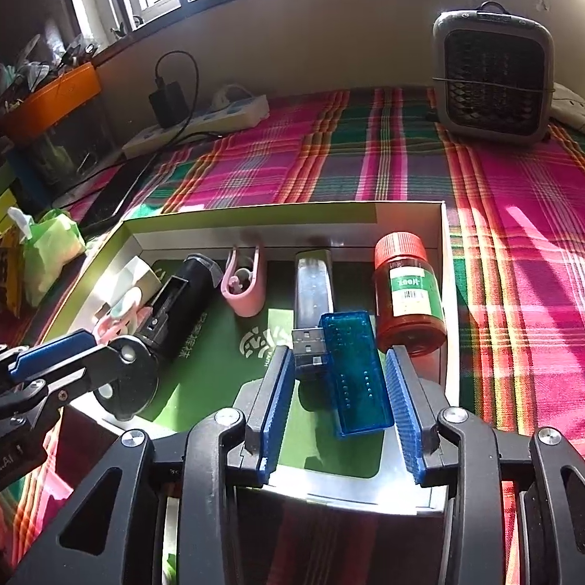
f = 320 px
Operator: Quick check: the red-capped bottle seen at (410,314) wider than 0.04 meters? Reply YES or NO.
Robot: NO.
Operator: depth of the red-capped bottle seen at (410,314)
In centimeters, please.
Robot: Around 12.5 centimeters.
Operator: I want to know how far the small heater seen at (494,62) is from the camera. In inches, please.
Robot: Around 8.4 inches.
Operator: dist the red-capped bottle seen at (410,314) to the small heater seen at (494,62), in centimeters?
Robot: Around 24.9 centimeters.
